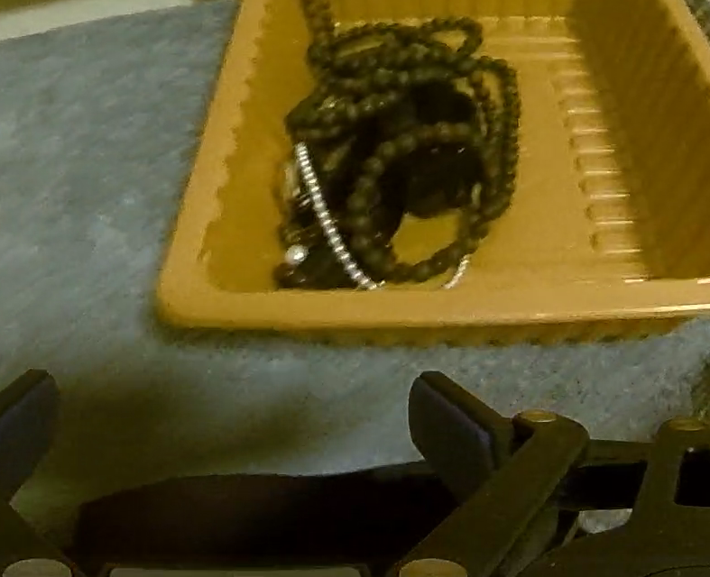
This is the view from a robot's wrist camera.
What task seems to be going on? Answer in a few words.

Sorting or picking up jewellery

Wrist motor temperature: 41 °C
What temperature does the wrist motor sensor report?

The wrist motor sensor reports 41 °C.

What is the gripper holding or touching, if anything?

The gripper doesn't appear to be holding anything.

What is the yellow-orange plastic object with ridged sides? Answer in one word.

Tray

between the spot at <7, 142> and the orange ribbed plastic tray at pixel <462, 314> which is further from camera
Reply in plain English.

My answer is the spot at <7, 142>.

